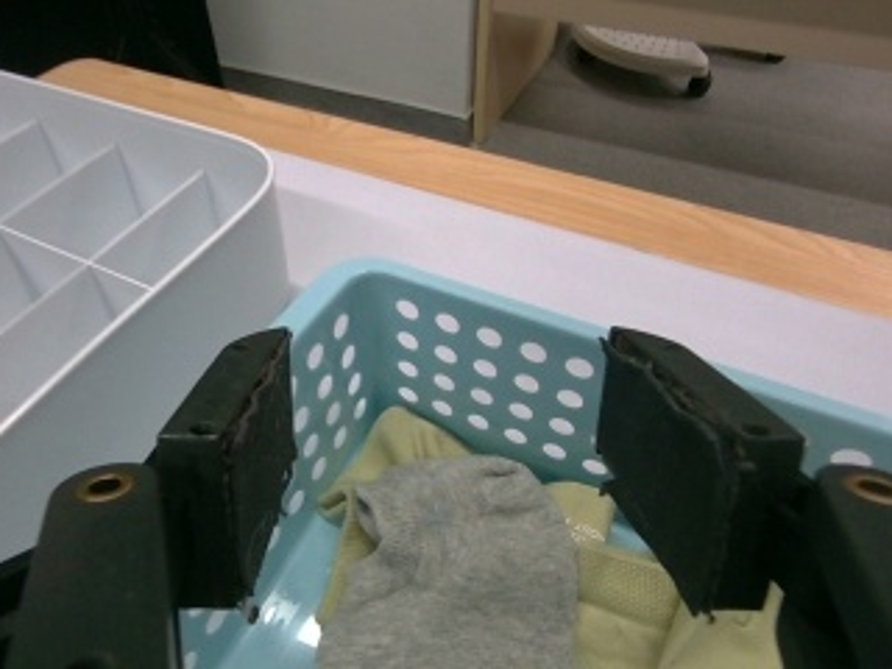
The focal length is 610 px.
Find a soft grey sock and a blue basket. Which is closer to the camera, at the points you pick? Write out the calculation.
Soft grey sock: pixel (458, 597), depth: about 18.3 cm
Blue basket: pixel (411, 341), depth: about 21.9 cm
Comparison: 18.3 < 21.9
Answer: soft grey sock
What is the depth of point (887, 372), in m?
0.272
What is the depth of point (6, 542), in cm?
19.0
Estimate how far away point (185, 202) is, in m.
0.292
